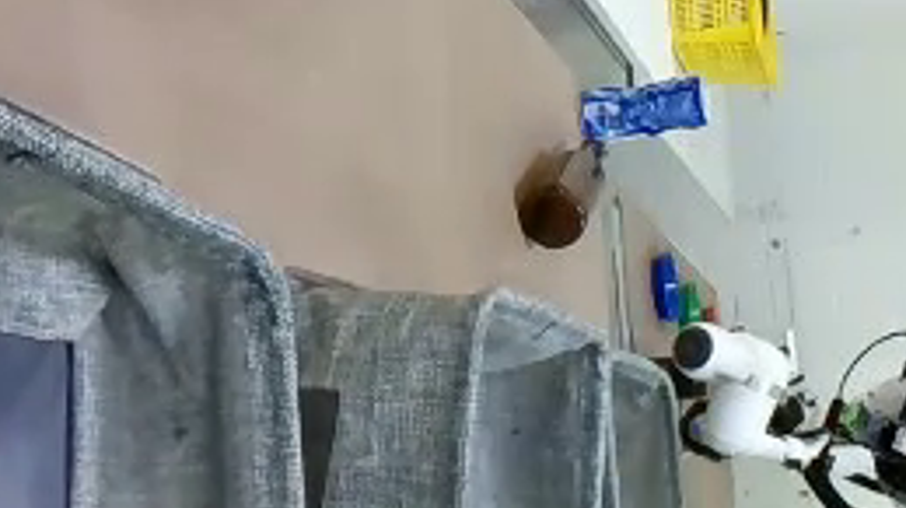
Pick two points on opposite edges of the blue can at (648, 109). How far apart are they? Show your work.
Physical size ≈ 12.3 cm
Edges: (583, 120), (707, 101)
Size in the image = √((707 - 583)² + (120 - 101)²) = 125 px
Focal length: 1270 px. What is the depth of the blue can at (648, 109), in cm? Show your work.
Distance = focal length · physical size / size in the image = 1270 · 12.3 / 125 = 125.0 cm
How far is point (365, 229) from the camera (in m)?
0.701
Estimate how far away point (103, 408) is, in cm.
42.6
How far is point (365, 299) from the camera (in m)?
0.520
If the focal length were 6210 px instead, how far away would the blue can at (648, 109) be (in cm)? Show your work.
Distance = focal length · physical size / size in the image = 6210 · 12.3 / 125 = 611.1 cm
